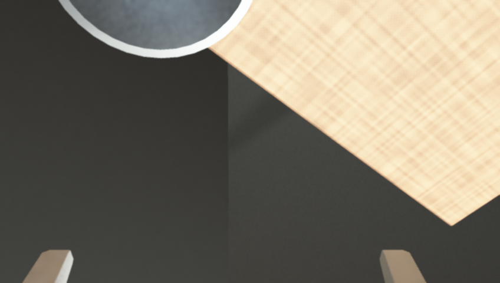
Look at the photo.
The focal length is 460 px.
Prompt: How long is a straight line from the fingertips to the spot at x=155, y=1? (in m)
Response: My estimate: 0.131 metres.

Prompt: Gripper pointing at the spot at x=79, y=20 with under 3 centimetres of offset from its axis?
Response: no

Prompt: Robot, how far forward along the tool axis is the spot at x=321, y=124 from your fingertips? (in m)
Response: The spot at x=321, y=124 is 0.196 metres ahead.

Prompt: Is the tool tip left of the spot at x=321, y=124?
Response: yes

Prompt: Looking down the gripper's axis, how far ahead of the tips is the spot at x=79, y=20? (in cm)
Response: I'd say 8.0 centimetres.

